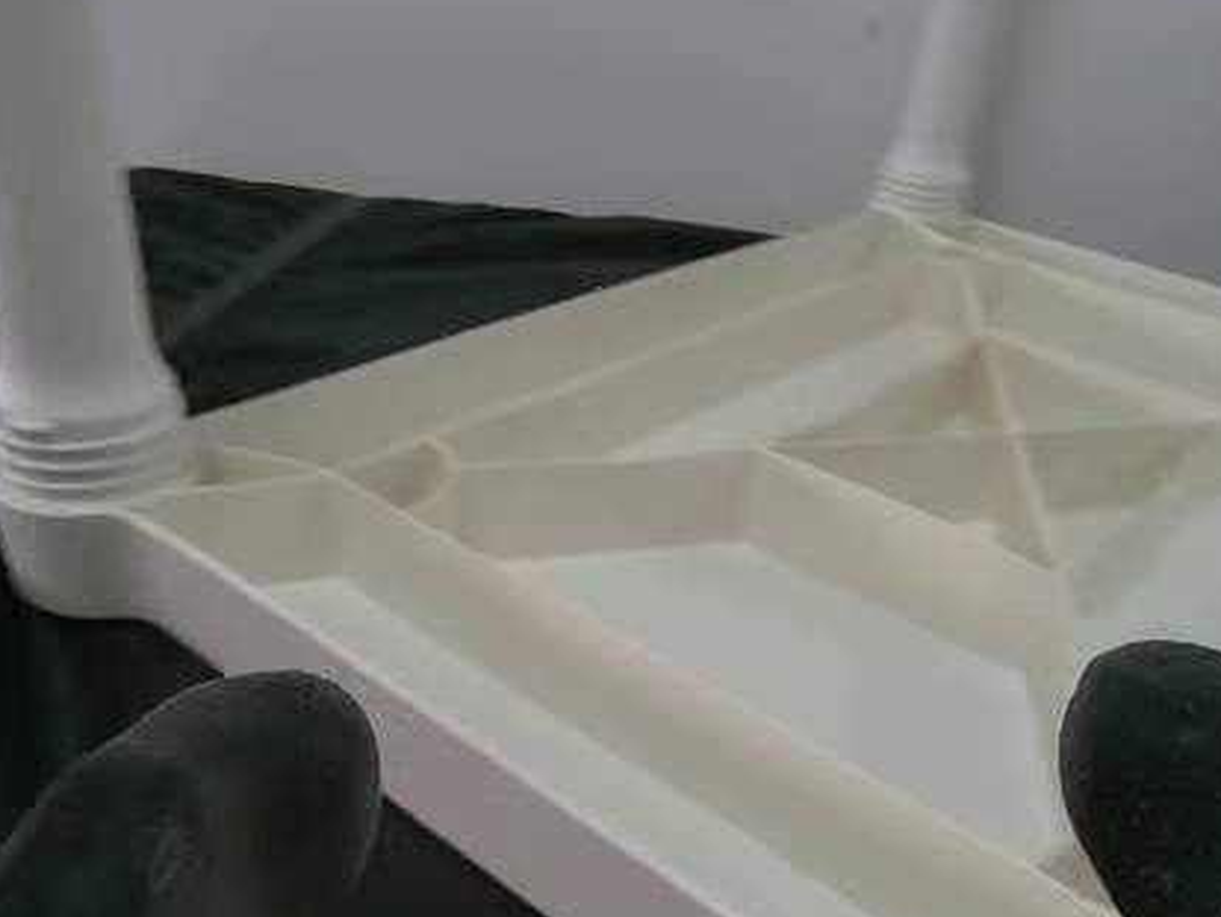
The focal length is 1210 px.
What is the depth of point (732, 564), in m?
0.33
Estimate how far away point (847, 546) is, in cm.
32.3
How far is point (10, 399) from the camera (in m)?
0.30
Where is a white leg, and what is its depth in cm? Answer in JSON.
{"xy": [927, 175], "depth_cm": 58.6}
